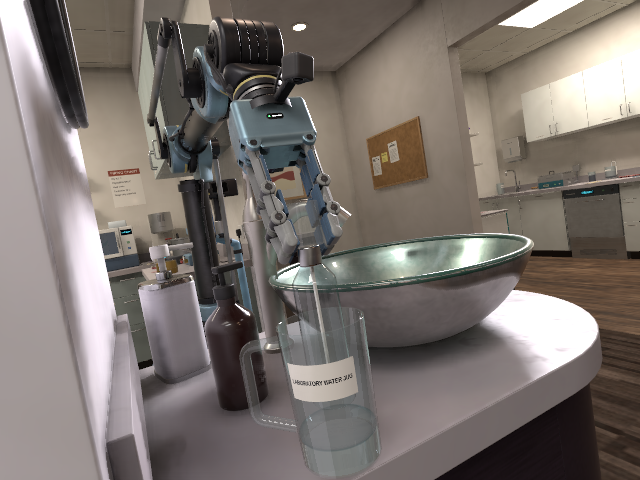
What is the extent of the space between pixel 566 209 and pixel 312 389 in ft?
17.738

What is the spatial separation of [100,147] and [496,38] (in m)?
4.642

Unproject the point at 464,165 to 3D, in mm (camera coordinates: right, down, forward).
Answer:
(1262, -651, 3395)

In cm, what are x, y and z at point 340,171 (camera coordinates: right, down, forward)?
(25.9, -86.5, 490.9)

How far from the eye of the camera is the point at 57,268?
23.0cm

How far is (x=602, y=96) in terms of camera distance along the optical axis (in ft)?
14.649

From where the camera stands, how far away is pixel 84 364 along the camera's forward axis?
25.6 cm

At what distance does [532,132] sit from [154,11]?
4802 millimetres

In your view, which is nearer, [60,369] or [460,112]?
[60,369]

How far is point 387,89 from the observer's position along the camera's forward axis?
161.16 inches

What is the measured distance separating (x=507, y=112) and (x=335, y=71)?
2.851 m

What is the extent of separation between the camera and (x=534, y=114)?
17.047ft

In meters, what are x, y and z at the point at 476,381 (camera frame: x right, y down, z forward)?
(0.200, 0.181, 0.497)

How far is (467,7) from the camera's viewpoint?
3084 millimetres

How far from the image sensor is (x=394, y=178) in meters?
4.235

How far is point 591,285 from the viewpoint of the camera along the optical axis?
3.623m

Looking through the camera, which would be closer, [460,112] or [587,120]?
[460,112]

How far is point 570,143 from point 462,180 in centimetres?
283.1

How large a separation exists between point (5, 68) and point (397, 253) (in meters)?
0.820

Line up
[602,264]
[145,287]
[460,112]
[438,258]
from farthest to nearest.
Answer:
[602,264] → [460,112] → [438,258] → [145,287]

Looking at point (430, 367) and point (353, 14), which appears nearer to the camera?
point (430, 367)

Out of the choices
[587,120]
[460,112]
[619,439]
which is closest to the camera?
[619,439]

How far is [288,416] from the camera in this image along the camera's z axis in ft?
1.609
